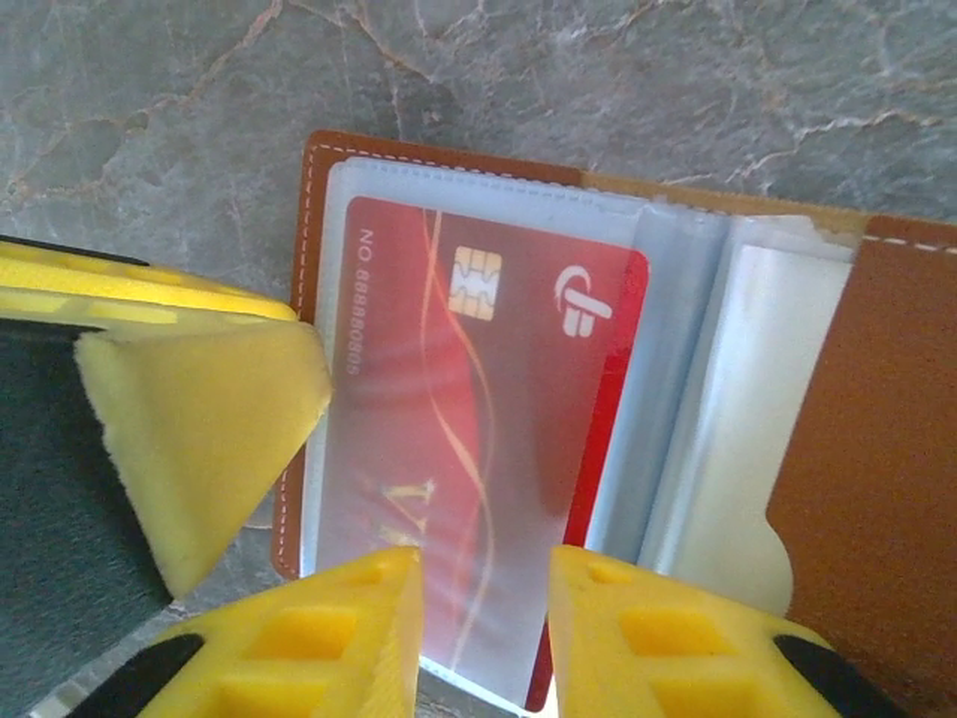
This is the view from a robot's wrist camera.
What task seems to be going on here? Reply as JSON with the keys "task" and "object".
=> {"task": "handling a card in a clear sleeve, either putting it in or taking it out", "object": "red card"}
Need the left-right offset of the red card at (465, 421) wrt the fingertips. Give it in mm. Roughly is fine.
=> 4 left
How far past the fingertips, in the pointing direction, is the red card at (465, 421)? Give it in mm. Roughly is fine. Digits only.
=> 17
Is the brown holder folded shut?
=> No, it is open.
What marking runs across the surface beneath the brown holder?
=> The grey surface has pale, crack-like veins that look like marble.
